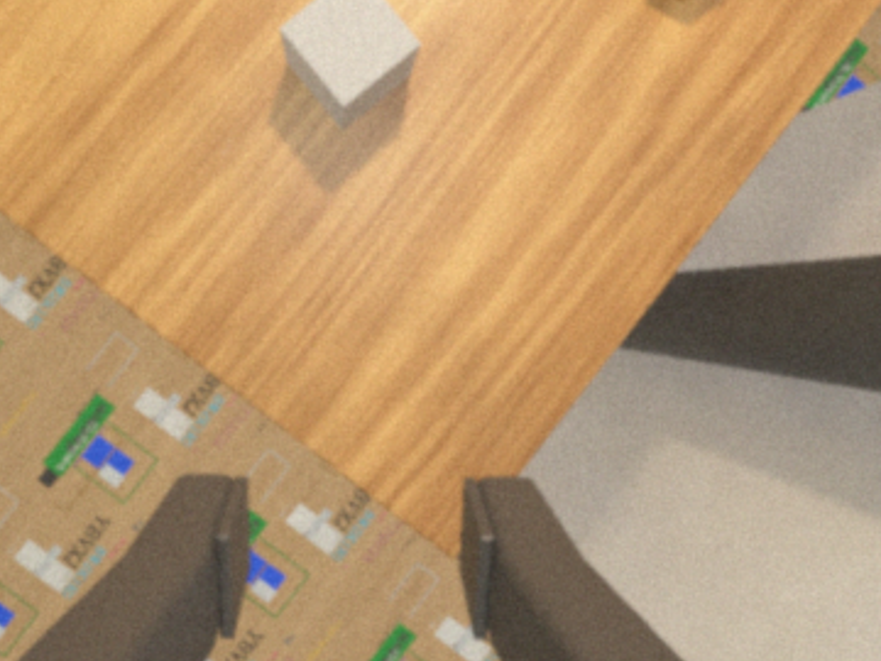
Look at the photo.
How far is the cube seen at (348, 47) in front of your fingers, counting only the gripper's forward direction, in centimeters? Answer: 22.0
